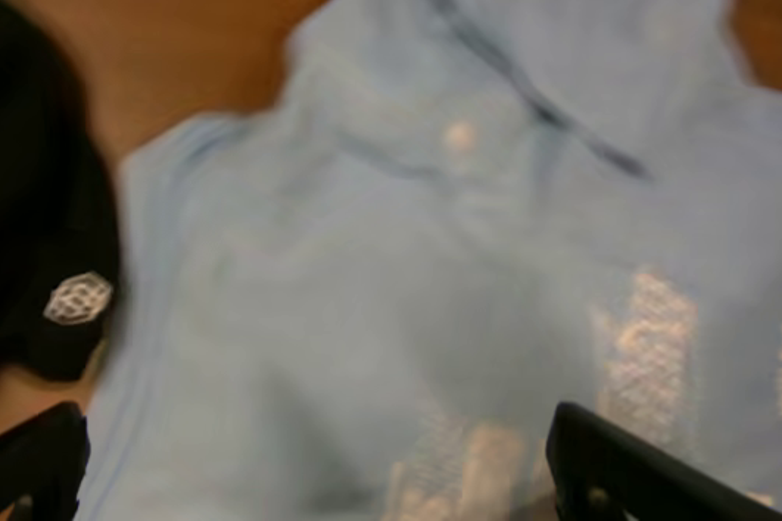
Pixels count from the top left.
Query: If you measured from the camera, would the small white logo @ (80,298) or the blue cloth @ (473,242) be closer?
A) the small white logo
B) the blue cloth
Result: A)
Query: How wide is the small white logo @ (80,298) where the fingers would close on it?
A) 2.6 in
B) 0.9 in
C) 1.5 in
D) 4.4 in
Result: B)
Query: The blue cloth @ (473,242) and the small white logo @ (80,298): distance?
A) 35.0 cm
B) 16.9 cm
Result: B)
